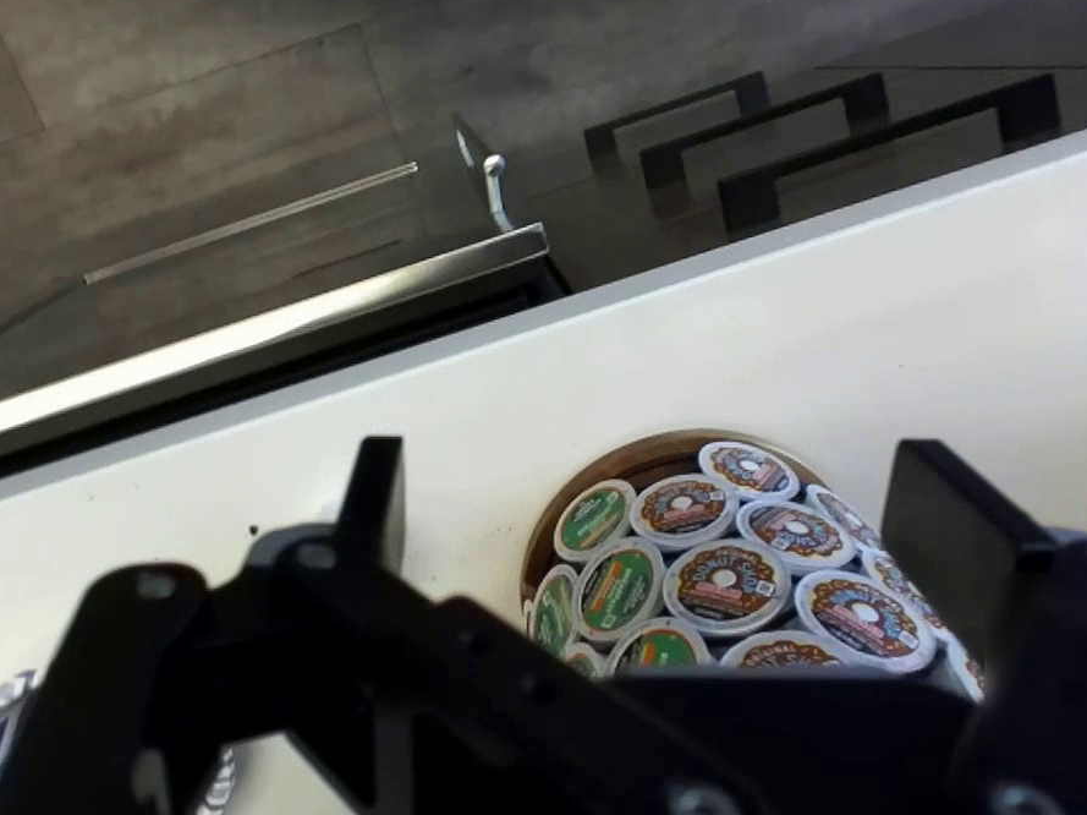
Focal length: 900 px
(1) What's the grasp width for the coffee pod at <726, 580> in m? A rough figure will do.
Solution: 0.05
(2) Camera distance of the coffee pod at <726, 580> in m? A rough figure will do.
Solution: 0.36
